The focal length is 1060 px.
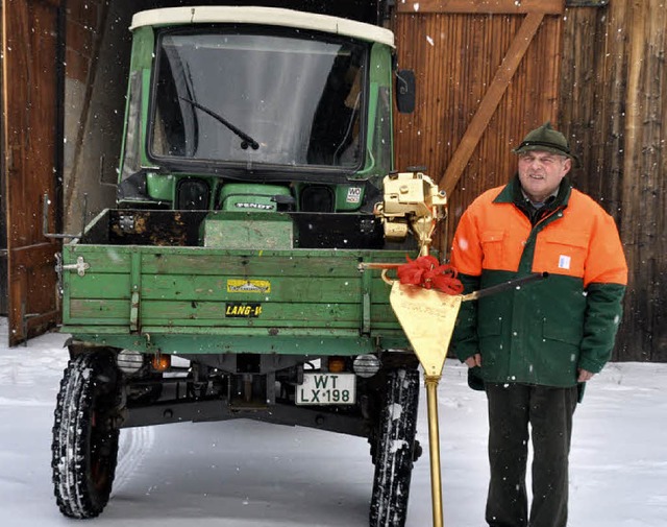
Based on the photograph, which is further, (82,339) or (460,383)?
(460,383)

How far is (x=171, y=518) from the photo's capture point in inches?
192

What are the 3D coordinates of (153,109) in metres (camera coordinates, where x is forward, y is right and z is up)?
(6.45, -1.09, 0.94)

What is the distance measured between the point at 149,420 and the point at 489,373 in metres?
1.80

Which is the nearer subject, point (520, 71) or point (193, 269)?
point (193, 269)

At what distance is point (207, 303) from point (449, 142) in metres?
5.40

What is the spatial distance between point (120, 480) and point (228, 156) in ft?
6.42

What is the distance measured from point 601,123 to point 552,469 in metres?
5.97

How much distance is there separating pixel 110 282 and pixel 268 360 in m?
0.81

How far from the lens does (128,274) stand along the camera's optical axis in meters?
4.43

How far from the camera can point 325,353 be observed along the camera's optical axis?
463 cm

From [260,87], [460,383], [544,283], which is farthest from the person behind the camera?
[460,383]

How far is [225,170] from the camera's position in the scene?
6.21 m

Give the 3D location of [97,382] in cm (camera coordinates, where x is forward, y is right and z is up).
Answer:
(488, -108, -55)

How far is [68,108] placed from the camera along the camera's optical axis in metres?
10.5

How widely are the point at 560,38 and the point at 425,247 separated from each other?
5558 mm

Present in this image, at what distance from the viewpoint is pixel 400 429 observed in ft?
15.5

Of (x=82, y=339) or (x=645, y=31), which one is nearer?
(x=82, y=339)

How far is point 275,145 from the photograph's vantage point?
6.32 m

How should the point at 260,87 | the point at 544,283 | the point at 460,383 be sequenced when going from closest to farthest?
the point at 544,283
the point at 260,87
the point at 460,383

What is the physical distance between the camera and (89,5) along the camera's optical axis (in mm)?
10766

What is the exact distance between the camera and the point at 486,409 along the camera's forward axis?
7684 millimetres

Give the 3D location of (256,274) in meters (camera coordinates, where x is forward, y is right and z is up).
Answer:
(4.48, -0.32, -0.05)
